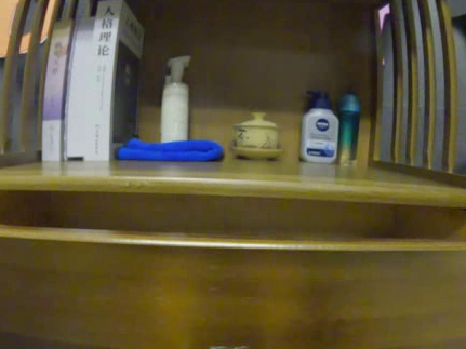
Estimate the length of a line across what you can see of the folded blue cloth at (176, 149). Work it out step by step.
Physical size ~ 14.0 cm
Edges: (120, 148), (223, 151)
Apparent size = sqrt((223 - 120)**2 + (151 - 148)**2) = 103 px
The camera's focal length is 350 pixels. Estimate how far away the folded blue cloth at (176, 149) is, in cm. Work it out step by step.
Depth = focal length * physical size / apparent size = 350 * 14.0 / 103 = 47.6 cm
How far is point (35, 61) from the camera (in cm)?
36.3
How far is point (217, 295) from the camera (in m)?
0.135
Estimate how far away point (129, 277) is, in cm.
13.1
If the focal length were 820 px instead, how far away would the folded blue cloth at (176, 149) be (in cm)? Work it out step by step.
Depth = focal length * physical size / apparent size = 820 * 14.0 / 103 = 111.5 cm
